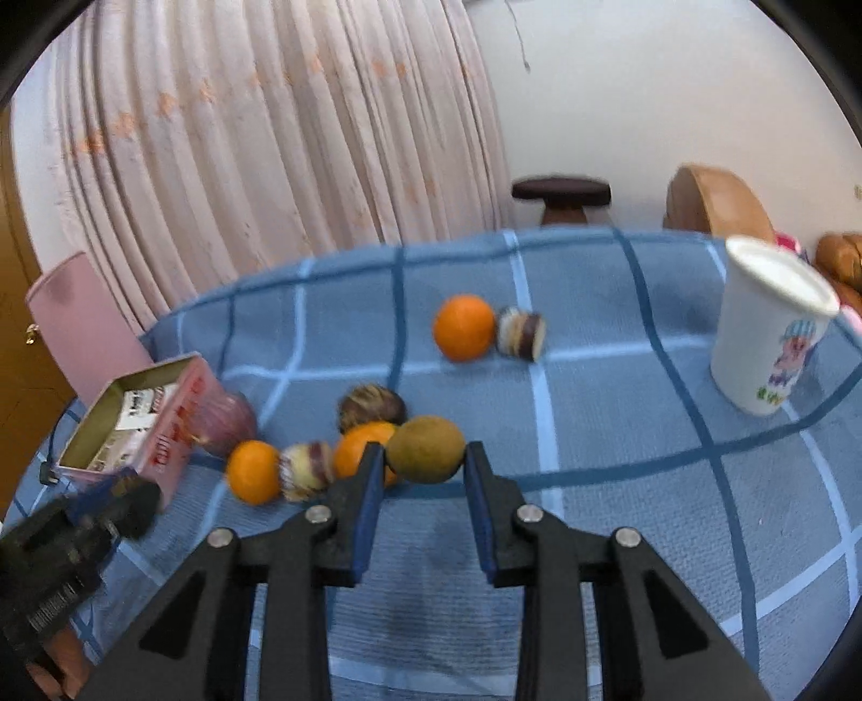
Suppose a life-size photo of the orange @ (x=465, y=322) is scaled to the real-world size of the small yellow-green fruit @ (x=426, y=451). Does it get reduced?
yes
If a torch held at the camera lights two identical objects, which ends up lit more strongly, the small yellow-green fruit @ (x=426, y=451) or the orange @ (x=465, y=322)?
the small yellow-green fruit
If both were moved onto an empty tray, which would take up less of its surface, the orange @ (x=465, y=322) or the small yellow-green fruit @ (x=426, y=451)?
the small yellow-green fruit
